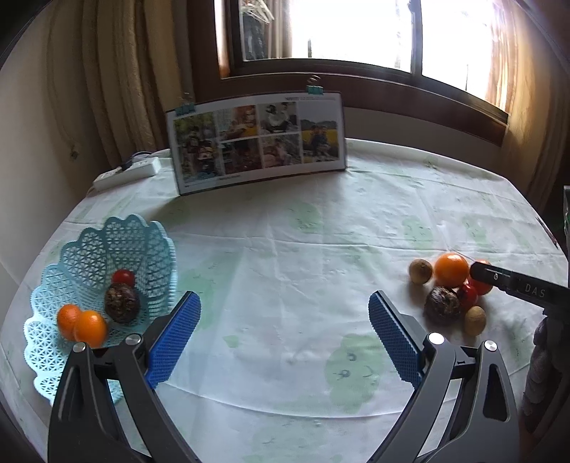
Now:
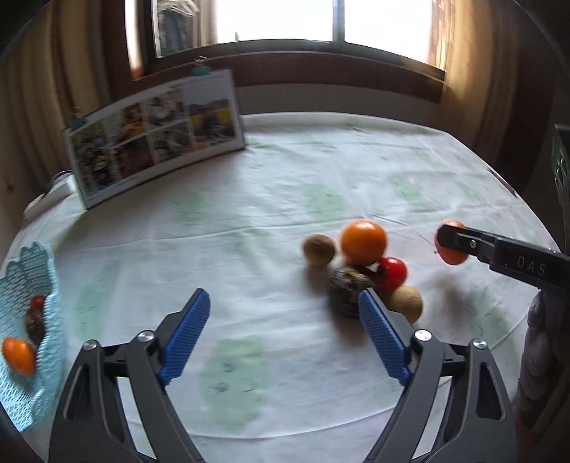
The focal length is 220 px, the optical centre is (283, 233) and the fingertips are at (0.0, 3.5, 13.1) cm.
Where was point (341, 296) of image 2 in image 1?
[438, 308]
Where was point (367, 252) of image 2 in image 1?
[455, 278]
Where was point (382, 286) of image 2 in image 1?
[463, 304]
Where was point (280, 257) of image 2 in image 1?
[390, 273]
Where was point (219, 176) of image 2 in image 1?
[326, 192]
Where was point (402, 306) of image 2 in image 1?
[473, 321]
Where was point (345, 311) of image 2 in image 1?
[439, 318]
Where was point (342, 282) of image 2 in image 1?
[439, 298]
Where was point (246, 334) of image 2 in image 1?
[367, 331]
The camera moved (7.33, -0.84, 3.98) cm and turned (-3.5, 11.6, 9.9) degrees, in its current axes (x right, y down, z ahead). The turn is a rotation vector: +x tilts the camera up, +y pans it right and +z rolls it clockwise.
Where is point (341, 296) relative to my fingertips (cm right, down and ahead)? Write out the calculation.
In image 1: (438, 308)
Lens distortion: too large to triangulate
Depth by eye ≈ 13.8 cm
Right of the camera ≈ 3.9 cm
Down from the camera ≈ 4.1 cm
Offset = (right, down, depth) - fingertips = (3.9, 4.1, 13.8) - (0.0, 3.5, 13.1) = (3.9, 0.6, 0.7) cm
Would closing now pinch that exact spot? maybe
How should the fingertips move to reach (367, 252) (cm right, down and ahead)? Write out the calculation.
In image 1: (455, 278)
Lens distortion: too large to triangulate
Depth by eye ≈ 15.3 cm
Right of the camera ≈ 6.2 cm
Down from the camera ≈ 1.4 cm
Offset = (right, down, depth) - fingertips = (6.2, 1.4, 15.3) - (0.0, 3.5, 13.1) = (6.2, -2.1, 2.2) cm
Would closing now pinch that exact spot? no
